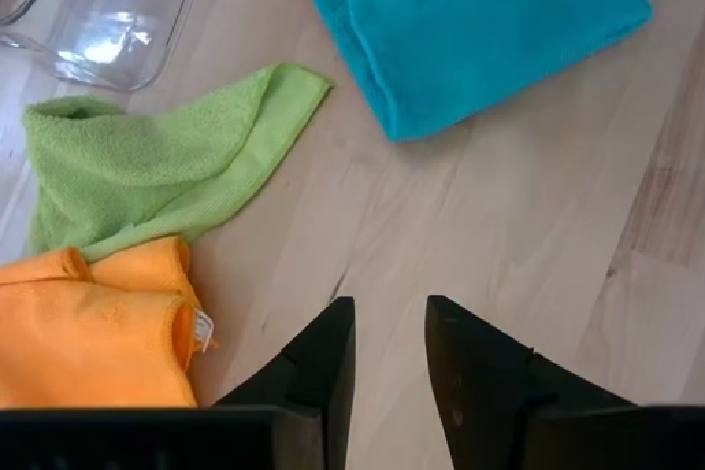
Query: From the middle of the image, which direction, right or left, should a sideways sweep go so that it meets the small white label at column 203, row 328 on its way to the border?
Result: Left.
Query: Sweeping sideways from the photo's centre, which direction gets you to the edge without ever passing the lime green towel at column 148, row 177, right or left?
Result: Right.
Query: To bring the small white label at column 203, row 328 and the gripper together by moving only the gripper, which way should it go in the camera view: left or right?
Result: Left.
